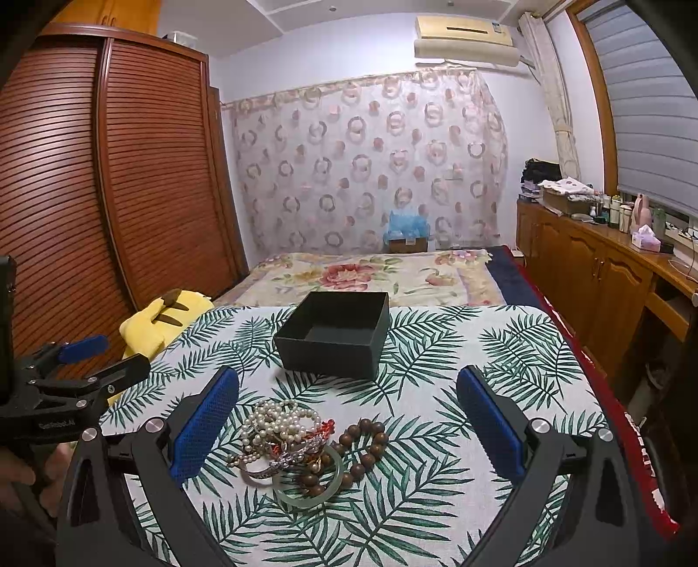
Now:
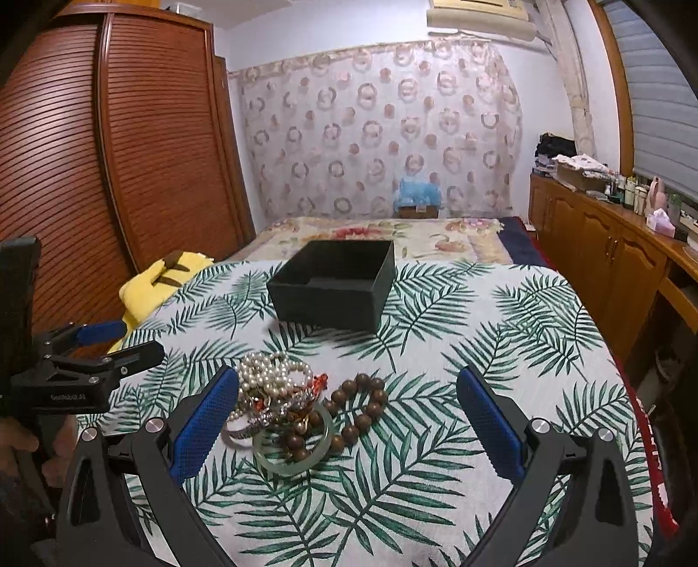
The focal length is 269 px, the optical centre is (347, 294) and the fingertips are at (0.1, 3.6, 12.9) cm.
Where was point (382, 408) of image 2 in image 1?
[384, 447]
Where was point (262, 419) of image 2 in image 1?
[282, 462]
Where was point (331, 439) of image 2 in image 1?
[342, 477]
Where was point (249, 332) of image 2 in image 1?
[257, 380]
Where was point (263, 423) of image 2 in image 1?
[283, 466]
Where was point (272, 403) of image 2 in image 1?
[288, 448]
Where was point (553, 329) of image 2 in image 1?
[536, 368]
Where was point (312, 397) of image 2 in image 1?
[323, 442]
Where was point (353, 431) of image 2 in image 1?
[360, 469]
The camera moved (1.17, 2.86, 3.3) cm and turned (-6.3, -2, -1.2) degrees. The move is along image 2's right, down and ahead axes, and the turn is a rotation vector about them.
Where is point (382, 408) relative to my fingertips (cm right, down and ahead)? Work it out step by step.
Same point in image 1: (384, 447)
Lens distortion: too large to triangulate
Estimated depth ≈ 20.6 cm
Right of the camera ≈ 2.9 cm
Down from the camera ≈ 9.3 cm
Offset = (right, down, depth) - fingertips = (2.9, 9.3, 20.6) - (0.1, 3.6, 12.9) = (2.8, 5.7, 7.7) cm
If I closed now, would that point be between the fingertips? no
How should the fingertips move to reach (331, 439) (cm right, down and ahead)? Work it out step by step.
Same point in image 1: (342, 477)
Lens distortion: large, but it mostly cancels out here
Corrected for the turn = (342, 477) rotated by (6.3, 2, 1.2) degrees = (348, 437)
Disparity in x = 348 - 331 = 17 px
Pixels from centre = 348 - 347 = 1 px
Depth = (focal length × move right - pixels from centre × move ahead) / disparity = (269 × 1.17 - 1 × 3.3) / 17 = (314.73 - 3.3) / 17 = 311.43 / 17 = 18.3 cm
Right of the camera ≈ -1.3 cm
Down from the camera ≈ 11.0 cm
Offset = (right, down, depth) - fingertips = (-1.3, 11.0, 18.3) - (0.1, 3.6, 12.9) = (-1.4, 7.4, 5.4) cm
If I closed now, would that point be between the fingertips? no
